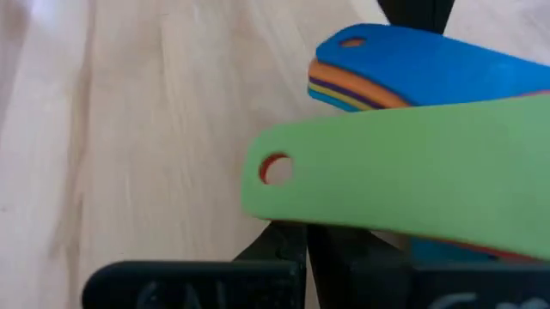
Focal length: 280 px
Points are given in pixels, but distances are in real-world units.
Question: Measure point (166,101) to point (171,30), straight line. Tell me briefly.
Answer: 2.5 inches

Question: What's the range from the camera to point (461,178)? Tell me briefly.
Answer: Around 2.5 inches.

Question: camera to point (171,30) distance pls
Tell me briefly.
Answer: Somewhere near 7.6 inches.

